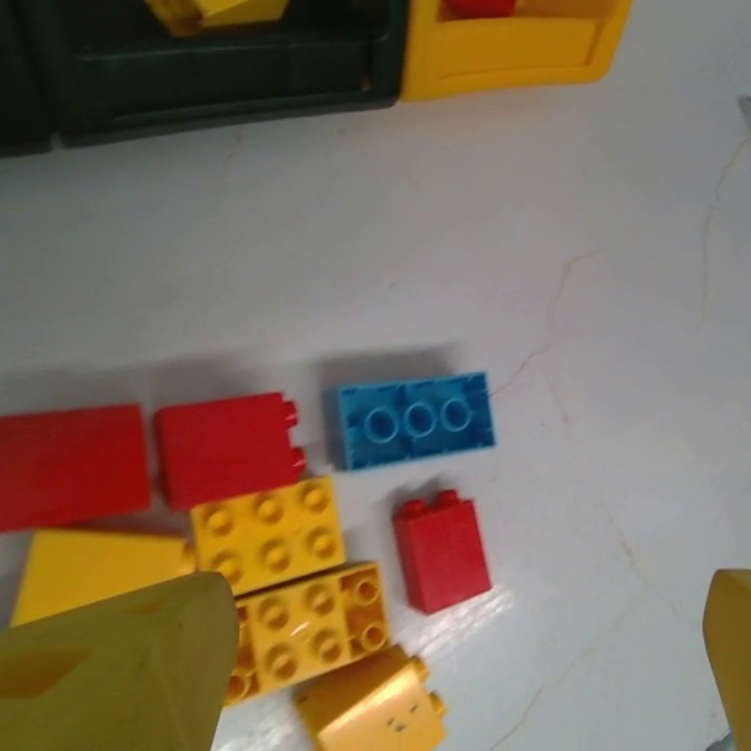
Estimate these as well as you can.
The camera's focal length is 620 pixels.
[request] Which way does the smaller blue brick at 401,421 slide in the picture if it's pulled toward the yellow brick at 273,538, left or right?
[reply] left
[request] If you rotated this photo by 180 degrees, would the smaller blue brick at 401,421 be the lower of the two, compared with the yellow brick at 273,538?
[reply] yes
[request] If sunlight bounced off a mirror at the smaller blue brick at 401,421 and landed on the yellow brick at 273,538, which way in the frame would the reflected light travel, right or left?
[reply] left
